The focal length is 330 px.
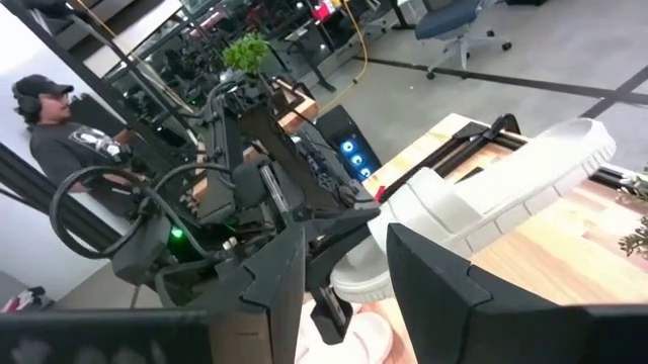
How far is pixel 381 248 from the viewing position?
0.270m

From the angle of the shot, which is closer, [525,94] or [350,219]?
[350,219]

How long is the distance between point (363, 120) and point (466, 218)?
9.906 ft

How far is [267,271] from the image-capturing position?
7.3 centimetres

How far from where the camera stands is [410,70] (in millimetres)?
3467

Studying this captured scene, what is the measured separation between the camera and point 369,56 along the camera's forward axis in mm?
4554

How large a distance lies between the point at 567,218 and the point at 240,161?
0.499 m

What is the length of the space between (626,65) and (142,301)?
389.6 cm

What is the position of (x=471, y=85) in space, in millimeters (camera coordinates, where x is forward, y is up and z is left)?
(2596, 751, -1179)

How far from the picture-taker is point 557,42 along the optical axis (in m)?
2.367

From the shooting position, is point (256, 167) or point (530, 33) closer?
point (256, 167)

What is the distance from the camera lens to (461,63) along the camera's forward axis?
2882mm

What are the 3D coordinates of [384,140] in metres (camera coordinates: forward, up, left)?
(2.730, 0.334, -0.513)

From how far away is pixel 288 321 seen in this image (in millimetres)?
78

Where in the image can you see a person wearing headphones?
(56, 120)

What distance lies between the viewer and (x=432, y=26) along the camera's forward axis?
107.14 inches

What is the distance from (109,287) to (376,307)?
3908 millimetres

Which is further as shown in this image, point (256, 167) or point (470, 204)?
point (256, 167)
